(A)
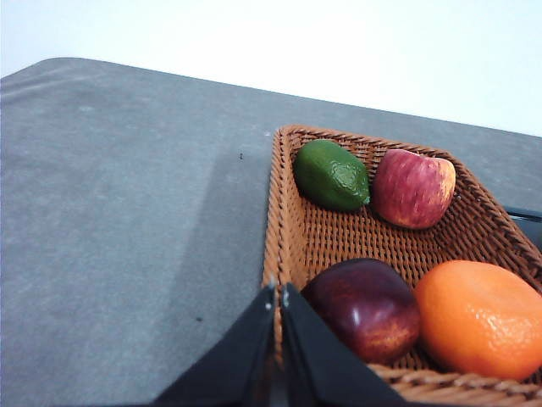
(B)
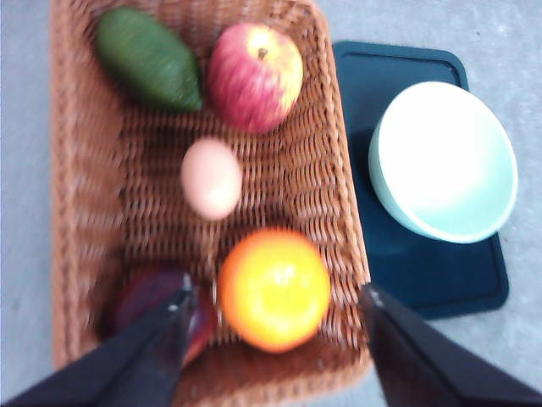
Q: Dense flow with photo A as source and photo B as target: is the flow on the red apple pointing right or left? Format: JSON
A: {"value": "left"}
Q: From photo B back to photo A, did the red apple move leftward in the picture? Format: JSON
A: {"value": "no"}
